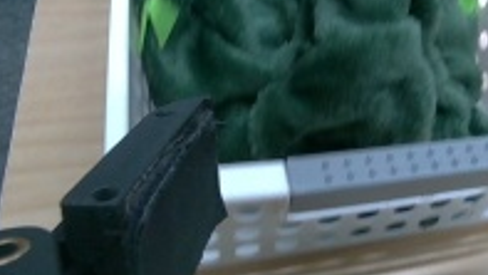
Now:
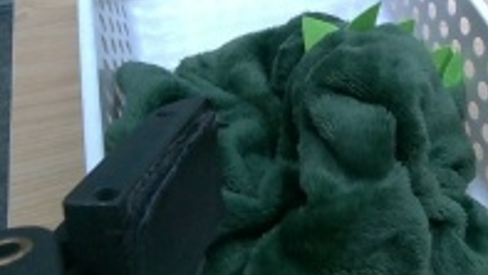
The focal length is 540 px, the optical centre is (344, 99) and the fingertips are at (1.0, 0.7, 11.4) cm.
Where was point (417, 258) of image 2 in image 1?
[421, 112]
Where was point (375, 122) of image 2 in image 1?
out of view
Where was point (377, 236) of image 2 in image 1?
[385, 74]
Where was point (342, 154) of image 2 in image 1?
[358, 4]
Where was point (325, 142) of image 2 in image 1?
out of view
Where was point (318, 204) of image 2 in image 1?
[331, 41]
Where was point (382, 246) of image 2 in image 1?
[389, 88]
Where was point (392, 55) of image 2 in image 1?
out of view
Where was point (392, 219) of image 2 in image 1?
[402, 61]
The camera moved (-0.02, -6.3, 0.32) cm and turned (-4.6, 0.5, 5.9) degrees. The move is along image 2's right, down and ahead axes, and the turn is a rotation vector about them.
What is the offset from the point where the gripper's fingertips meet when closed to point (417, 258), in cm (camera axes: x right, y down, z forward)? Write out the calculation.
In image 1: (421, 112)
Lens distortion: small
With the camera's turn undone = (421, 112) rotated by (4.6, -0.5, -5.9) degrees = (415, 61)
Disparity in y = 61 - 258 = -197 px
Pixels from centre = 61 - 99 = -38 px
Depth = (focal length * move down - pixels from centre * move ahead) / disparity = (540 * (-6.3) - (-38) * 0.32) / (-197) = (-3402 - (-12.16)) / (-197) = -3389.84 / (-197) = 17.2 cm
Right of the camera = (x - centre x) * depth / focal length = (417 - 344) * 17.2 / 540 = 2.3 cm
Down from the camera = (y - centre y) * depth / focal length = (258 - 99) * 17.2 / 540 = 5.1 cm
Offset = (right, down, depth) - fingertips = (2.3, 5.1, 17.2) - (1.0, 0.7, 11.4) = (1.3, 4.4, 5.8) cm
Is that point where the fingertips would close? no
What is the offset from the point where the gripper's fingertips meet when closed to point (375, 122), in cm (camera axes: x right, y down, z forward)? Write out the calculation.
In image 1: out of view, so can't triangulate
Estimated depth ≈ 17.1 cm
Right of the camera = (x - centre x) * depth / focal length = (375 - 344) * 17.1 / 540 = 1.0 cm
Down from the camera = (y - centre y) * depth / focal length = (122 - 99) * 17.1 / 540 = 0.7 cm
Offset = (right, down, depth) - fingertips = (1.0, 0.7, 17.1) - (1.0, 0.7, 11.4) = (0.0, 0.0, 5.7) cm
Is that point where the fingertips would close? no
